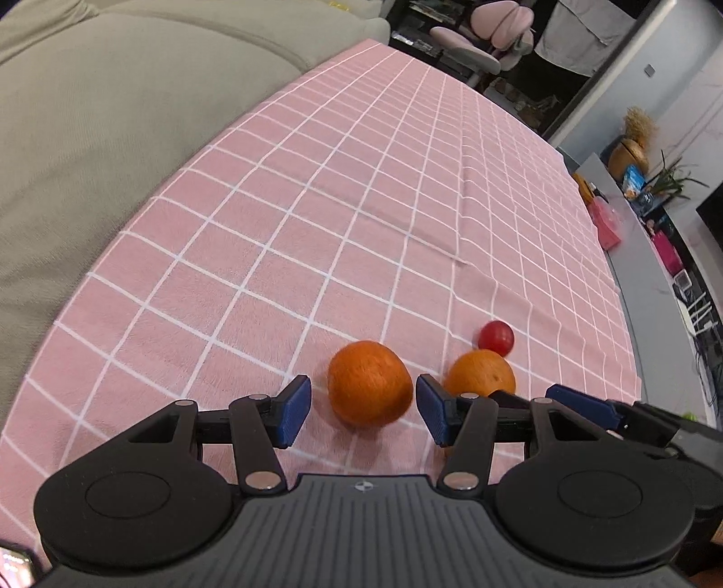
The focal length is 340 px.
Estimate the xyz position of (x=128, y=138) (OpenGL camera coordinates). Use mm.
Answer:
(-211, 148, -222)

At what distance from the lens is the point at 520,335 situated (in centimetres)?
27.7

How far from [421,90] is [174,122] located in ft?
1.508

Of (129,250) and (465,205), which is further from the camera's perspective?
(465,205)

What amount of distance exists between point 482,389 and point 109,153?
33.9 centimetres

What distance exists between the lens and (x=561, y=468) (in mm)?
57

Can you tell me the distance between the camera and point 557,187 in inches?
22.35

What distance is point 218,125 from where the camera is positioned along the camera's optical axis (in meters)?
0.290

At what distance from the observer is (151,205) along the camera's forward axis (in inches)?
7.75

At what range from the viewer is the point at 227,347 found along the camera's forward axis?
0.174 metres

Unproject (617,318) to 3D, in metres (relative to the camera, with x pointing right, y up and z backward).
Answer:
(0.382, -0.025, -0.399)

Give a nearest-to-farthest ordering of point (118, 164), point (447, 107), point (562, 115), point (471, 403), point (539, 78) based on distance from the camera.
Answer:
point (471, 403) < point (118, 164) < point (447, 107) < point (562, 115) < point (539, 78)

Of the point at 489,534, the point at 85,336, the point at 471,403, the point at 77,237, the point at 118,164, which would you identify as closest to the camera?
the point at 489,534

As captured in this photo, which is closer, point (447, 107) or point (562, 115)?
point (447, 107)

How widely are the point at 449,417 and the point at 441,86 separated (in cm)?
73.4

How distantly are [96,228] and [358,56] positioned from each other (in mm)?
585

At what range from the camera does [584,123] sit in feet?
6.588

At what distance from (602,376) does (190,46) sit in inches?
27.75

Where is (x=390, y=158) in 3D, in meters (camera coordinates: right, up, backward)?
(0.030, 0.154, -0.339)

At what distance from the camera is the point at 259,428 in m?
0.084

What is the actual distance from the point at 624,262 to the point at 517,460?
6.419ft

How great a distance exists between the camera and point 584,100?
189.2 cm

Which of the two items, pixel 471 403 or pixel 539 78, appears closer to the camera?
pixel 471 403
